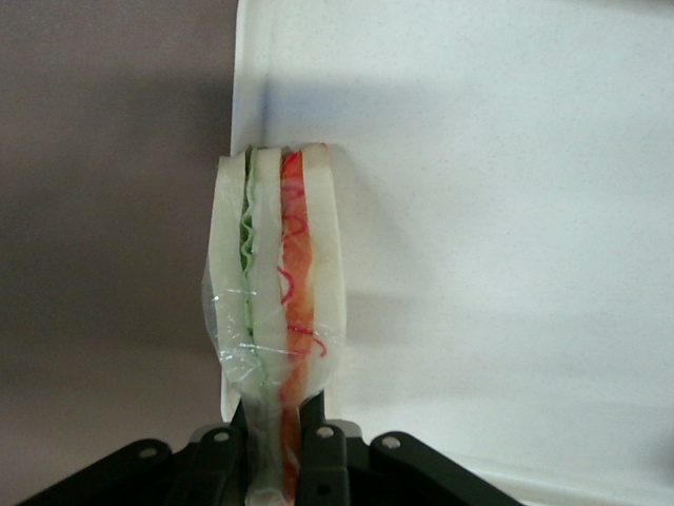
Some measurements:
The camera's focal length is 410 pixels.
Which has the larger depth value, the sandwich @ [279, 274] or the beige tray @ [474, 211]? the beige tray
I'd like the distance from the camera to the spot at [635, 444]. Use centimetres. 23.2 cm
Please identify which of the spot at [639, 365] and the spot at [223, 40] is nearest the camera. the spot at [223, 40]
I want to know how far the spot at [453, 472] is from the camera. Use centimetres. 10.0 cm
